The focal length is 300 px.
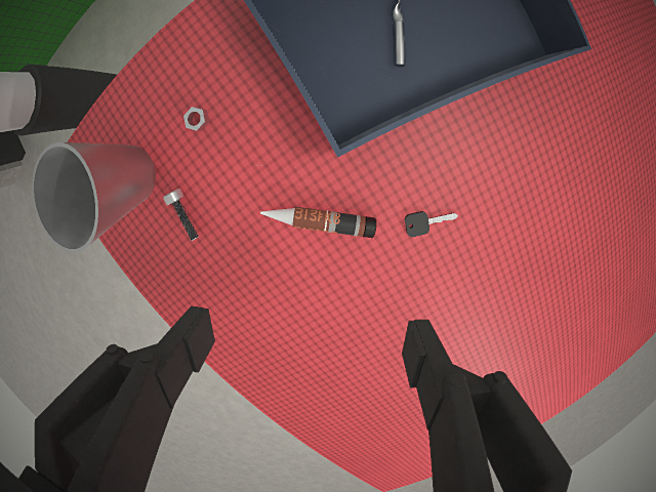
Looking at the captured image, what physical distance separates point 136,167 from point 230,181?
87 millimetres

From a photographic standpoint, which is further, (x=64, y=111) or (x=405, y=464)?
(x=405, y=464)

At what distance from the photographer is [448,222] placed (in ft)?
0.876

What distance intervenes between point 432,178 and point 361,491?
2.678m

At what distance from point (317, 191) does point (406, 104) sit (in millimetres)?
108

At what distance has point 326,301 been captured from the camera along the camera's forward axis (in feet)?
0.985

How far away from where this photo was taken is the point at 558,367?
1.145 feet

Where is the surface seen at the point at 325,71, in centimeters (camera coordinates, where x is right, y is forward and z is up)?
(-0.2, 21.7, 14.3)

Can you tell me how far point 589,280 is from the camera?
29.0 cm

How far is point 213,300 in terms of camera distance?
0.995ft

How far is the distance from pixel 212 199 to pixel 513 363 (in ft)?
1.394

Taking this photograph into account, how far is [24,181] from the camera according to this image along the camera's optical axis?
38.35 inches

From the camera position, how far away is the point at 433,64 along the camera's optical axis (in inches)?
8.31

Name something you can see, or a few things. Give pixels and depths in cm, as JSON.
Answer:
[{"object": "key", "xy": [423, 222], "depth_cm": 26.4}, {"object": "cup", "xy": [73, 190], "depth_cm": 20.0}, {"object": "nut", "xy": [190, 118], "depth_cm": 22.9}, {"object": "bolt", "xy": [180, 209], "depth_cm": 25.4}, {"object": "marker", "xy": [326, 220], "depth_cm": 25.0}]

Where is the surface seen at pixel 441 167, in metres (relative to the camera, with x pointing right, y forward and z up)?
(0.101, 0.248, 0.070)

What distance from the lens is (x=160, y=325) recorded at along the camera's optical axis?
1250 mm

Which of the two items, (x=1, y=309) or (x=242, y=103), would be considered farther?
(x=1, y=309)

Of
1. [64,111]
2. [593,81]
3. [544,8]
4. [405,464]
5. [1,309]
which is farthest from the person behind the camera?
[1,309]
